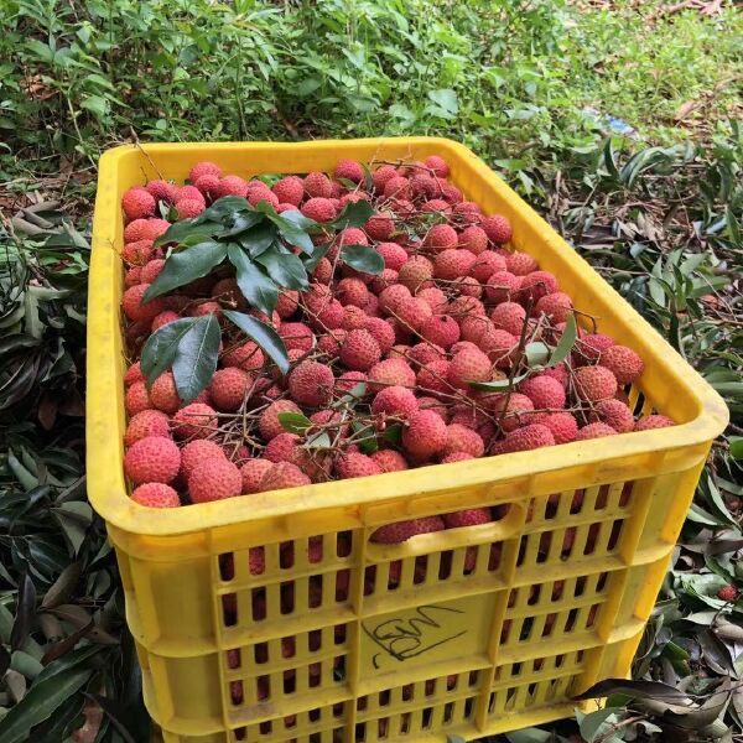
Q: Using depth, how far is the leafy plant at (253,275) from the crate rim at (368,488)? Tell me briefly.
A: Close to 251 mm.
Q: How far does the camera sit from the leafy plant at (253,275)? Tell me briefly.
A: About 928 mm from the camera.
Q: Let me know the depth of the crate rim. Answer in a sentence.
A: I'd say 742 mm.
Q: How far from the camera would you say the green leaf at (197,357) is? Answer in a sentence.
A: It's roughly 876 mm from the lens.
